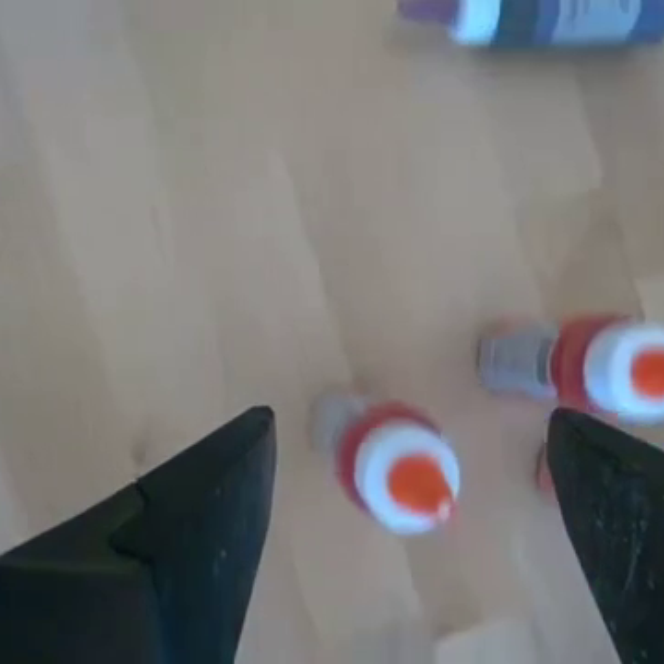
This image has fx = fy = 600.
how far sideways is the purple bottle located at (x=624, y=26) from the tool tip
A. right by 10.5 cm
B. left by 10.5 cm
A.
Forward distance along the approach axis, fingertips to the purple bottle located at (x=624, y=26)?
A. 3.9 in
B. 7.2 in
B.
